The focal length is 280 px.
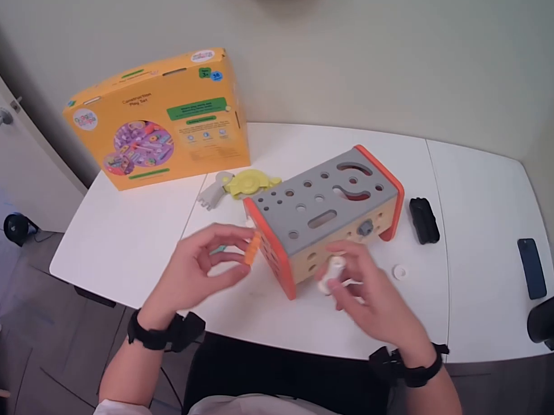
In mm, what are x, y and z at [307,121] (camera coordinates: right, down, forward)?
(91, -244, 766)

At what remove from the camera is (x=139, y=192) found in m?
0.702

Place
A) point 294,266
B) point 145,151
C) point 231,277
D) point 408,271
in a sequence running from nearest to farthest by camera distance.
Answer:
point 231,277
point 294,266
point 408,271
point 145,151

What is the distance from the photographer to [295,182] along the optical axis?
469 millimetres

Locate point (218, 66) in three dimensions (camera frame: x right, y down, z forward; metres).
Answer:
(-0.104, -0.274, 0.476)

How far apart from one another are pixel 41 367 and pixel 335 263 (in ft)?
5.723

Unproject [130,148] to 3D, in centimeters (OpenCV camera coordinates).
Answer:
(-35.8, -15.3, 60.7)

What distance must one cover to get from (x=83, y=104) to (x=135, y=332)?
1.633ft

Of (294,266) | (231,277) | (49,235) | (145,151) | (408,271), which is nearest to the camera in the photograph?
(231,277)

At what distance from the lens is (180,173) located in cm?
70.8

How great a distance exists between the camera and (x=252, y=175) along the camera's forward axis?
2.109 feet

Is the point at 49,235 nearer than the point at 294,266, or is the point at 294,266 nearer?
the point at 294,266

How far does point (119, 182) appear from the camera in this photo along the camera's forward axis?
68.6cm

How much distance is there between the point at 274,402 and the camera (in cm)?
44.7

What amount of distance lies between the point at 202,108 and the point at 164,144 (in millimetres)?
144

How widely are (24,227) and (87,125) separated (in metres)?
1.790

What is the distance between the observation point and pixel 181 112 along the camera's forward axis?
551mm

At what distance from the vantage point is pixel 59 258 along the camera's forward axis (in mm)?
594

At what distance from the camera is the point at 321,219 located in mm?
419

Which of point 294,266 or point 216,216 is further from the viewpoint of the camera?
point 216,216

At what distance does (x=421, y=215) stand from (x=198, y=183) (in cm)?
55.9

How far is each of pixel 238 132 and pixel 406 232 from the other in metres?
0.436
